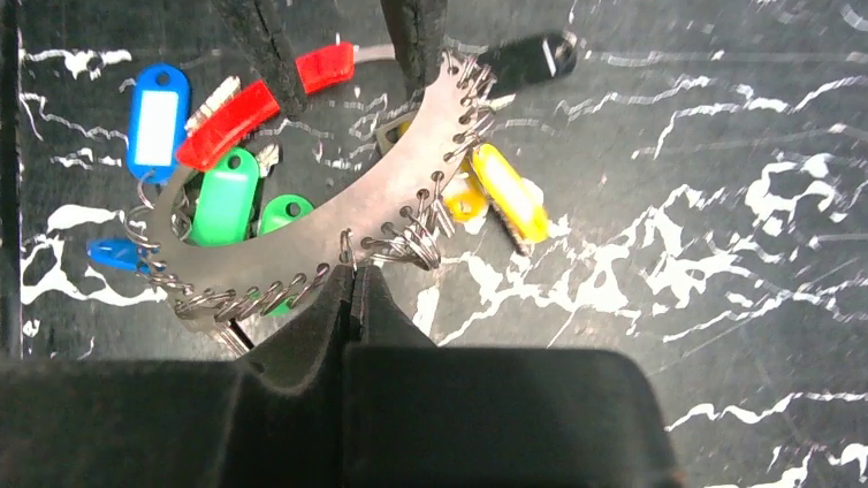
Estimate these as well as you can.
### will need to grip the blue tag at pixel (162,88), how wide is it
~21 mm

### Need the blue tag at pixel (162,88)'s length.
~48 mm

